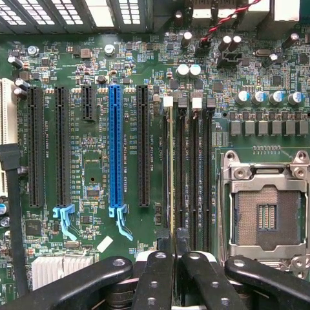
how far is it the open CPU socket at (268, 209) to pixel (174, 102)
Round it.
11 cm

Report the depth value at the open CPU socket at (268, 209). Round it.
20 cm

is the ram at (171, 168) further away than 34 cm from cam
True or false?
false

the depth at pixel (170, 107)? Round it.
18 cm

How far away from the viewer does pixel (167, 181) sit? Round it.
20 cm

Pixel (149, 206) is how far from the camera? Round it.
20 cm

